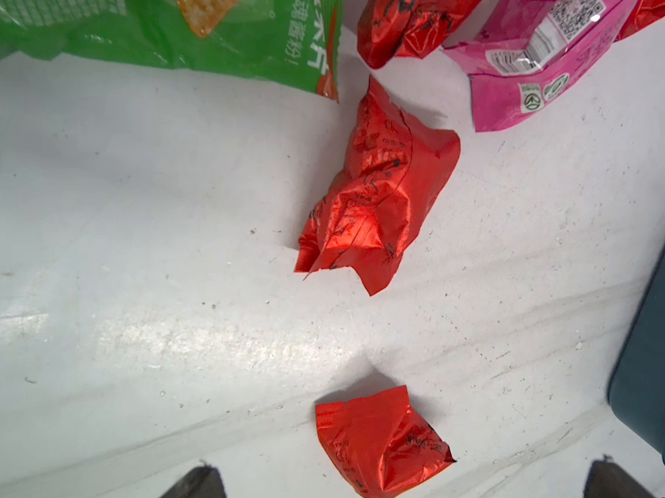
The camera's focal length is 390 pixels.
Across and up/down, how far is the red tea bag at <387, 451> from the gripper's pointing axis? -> right: 1 millimetre; down: 102 millimetres
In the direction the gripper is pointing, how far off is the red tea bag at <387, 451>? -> ~87 millimetres
